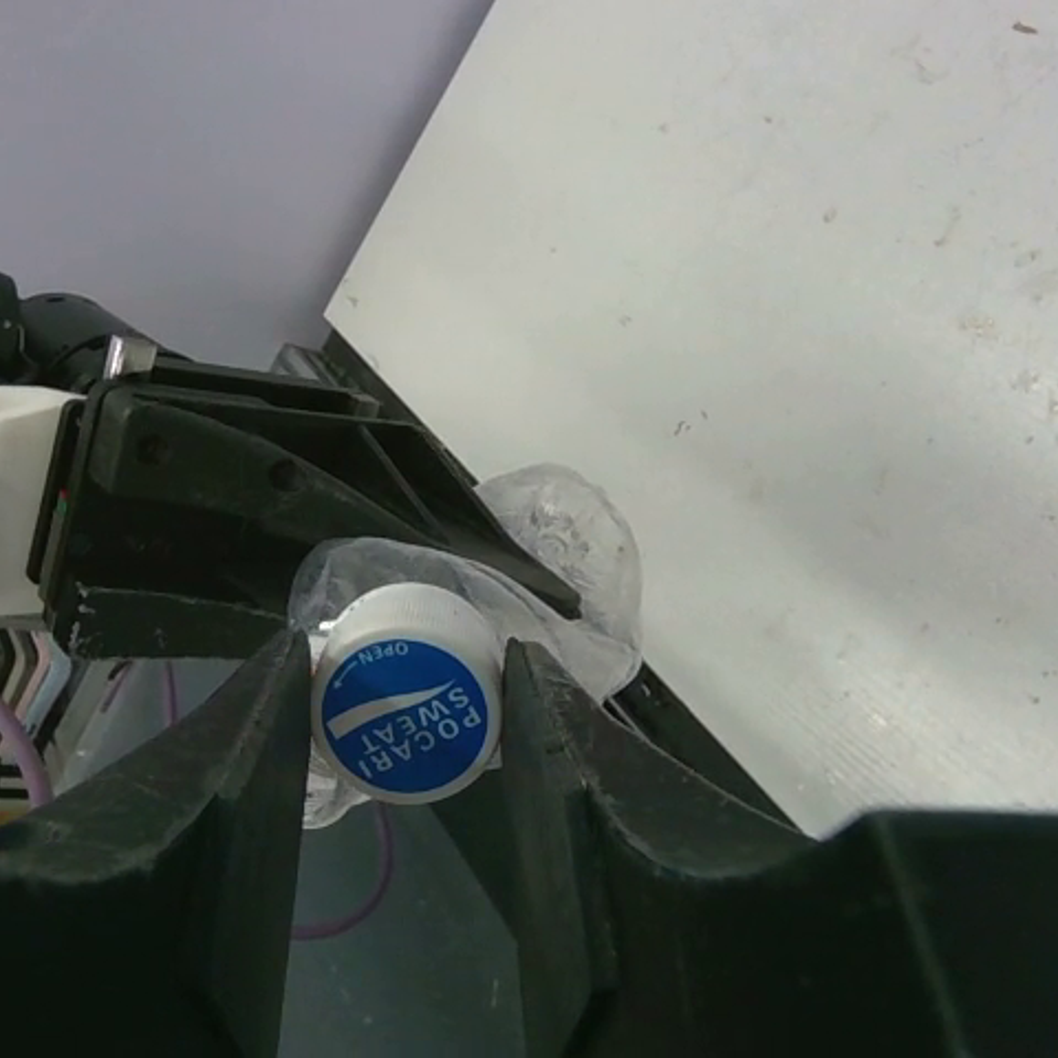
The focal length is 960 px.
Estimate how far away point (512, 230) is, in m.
0.66
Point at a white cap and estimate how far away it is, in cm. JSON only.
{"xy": [408, 666], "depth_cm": 13.7}
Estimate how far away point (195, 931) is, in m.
0.07
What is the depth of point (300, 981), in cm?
66.6
